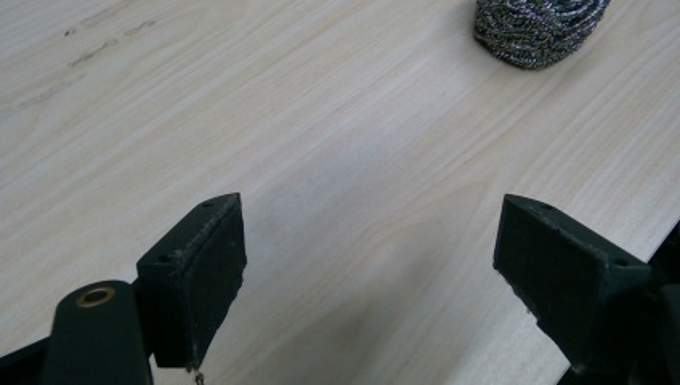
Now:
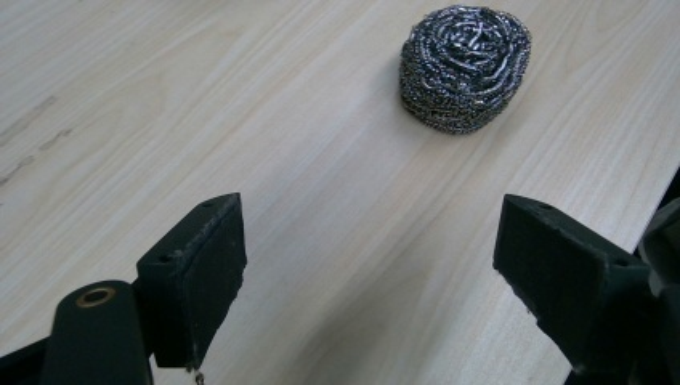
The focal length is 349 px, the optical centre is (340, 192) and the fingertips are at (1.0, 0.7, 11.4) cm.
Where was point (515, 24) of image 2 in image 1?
out of view
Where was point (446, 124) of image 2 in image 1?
[519, 54]
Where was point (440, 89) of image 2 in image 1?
[523, 8]
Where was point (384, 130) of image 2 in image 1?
[452, 58]
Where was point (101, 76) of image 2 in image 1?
out of view
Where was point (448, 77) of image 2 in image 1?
out of view
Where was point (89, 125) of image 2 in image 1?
[172, 20]
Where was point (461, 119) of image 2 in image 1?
[536, 48]
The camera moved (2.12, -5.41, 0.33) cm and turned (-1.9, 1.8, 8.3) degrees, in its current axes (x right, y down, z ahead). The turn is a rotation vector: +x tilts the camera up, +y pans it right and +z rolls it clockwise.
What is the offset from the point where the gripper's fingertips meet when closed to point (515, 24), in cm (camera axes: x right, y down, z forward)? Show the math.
Match in image 1: out of view, so can't triangulate
Depth by eye ≈ 15.8 cm
Right of the camera = (x − centre x) × depth ÷ focal length = (515 − 340) × 15.8 ÷ 349 = 7.9 cm
Down from the camera = (y − centre y) × depth ÷ focal length = (24 − 192) × 15.8 ÷ 349 = -7.6 cm
Offset = (right, down, depth) − fingertips = (7.9, -7.6, 15.8) − (1.0, 0.7, 11.4) = (6.9, -8.3, 4.4) cm
Is that point where the fingertips would close? no
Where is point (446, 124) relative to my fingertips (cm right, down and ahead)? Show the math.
Match in image 1: (519, 54)
Lens distortion: small
With the camera's turn undone = (519, 54) rotated by (1.9, -1.8, -8.3) degrees = (485, 19)
Disparity in y = 19 − 124 = -105 px
Pixels from centre = 19 − 192 = -173 px
Depth = (focal length × move down − pixels from centre × move ahead) ÷ disparity = (349 × (-5.41) − (-173) × 0.33) ÷ (-105) = (-1888.09 − (-57.09)) ÷ (-105) = -1831 ÷ (-105) = 17.4 cm
Right of the camera = (x − centre x) × depth ÷ focal length = (446 − 340) × 17.4 ÷ 349 = 5.3 cm
Down from the camera = (y − centre y) × depth ÷ focal length = (124 − 192) × 17.4 ÷ 349 = -3.4 cm
Offset = (right, down, depth) − fingertips = (5.3, -3.4, 17.4) − (1.0, 0.7, 11.4) = (4.3, -4.1, 6.0) cm
Is that point where the fingertips would close? no
